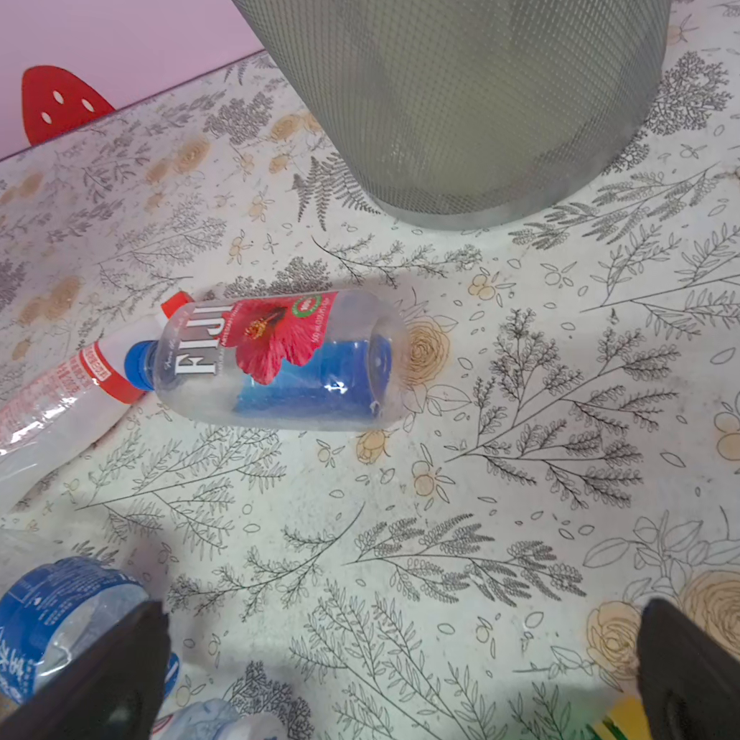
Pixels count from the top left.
> As seen from the wrist camera, should the yellow cap @ (624,729) be pushed left or right so that it lines up with the gripper?
left
> In this image, should the gripper shift left or right to widen the gap between itself and the Fiji bottle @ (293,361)?
right
> would the gripper's fingertips end up short of the Fiji bottle after going 8.5in forward?
nope
> vertically in the picture, does the Fiji bottle go down or up to reach the yellow cap @ (624,729)?
down
